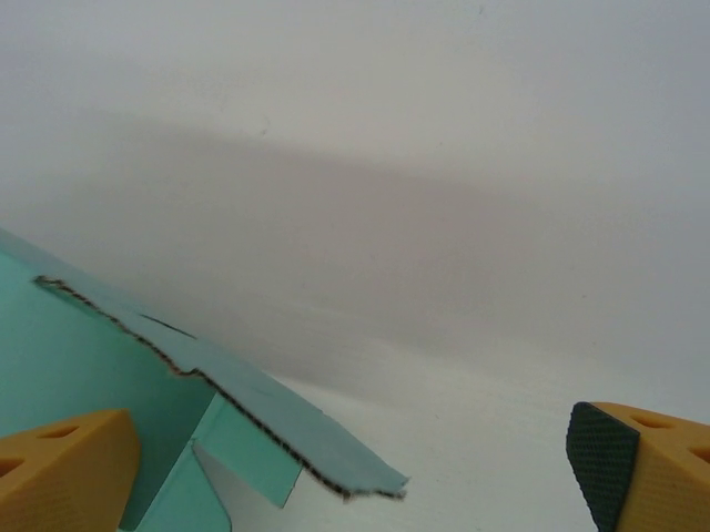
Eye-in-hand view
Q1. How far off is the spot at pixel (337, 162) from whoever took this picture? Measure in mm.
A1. 272 millimetres

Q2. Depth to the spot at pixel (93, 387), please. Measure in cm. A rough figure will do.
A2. 10 centimetres

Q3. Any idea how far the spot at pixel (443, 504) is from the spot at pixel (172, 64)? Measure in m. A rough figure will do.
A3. 0.33 metres

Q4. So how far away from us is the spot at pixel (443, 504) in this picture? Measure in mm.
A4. 208 millimetres

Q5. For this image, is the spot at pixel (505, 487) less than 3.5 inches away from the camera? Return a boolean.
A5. False

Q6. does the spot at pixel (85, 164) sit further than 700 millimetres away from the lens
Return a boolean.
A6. False

